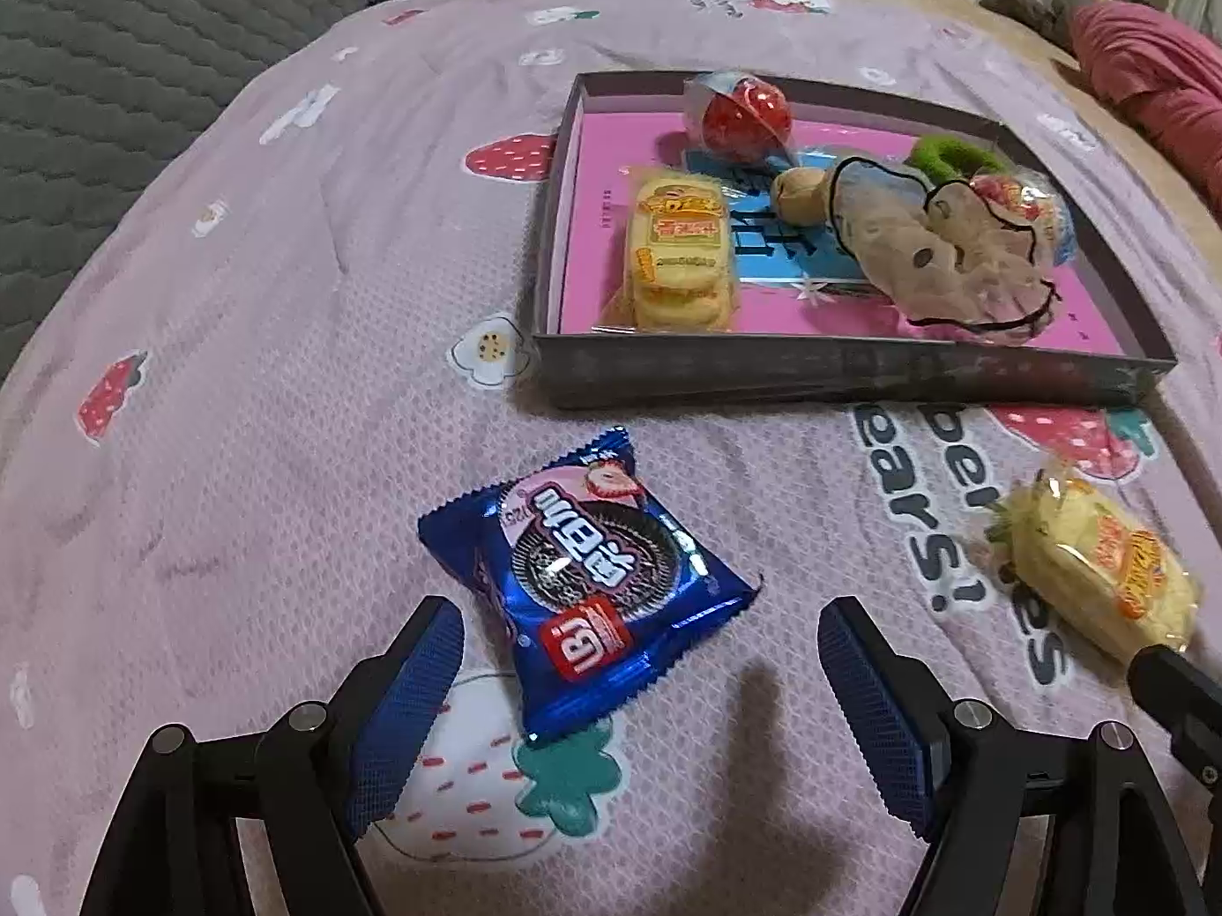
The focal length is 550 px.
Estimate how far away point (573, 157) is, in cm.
25.4
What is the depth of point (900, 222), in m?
0.178
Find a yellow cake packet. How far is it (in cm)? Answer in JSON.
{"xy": [1073, 544], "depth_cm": 13.1}
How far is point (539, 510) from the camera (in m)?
0.144
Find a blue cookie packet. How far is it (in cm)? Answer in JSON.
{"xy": [598, 579], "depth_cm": 13.4}
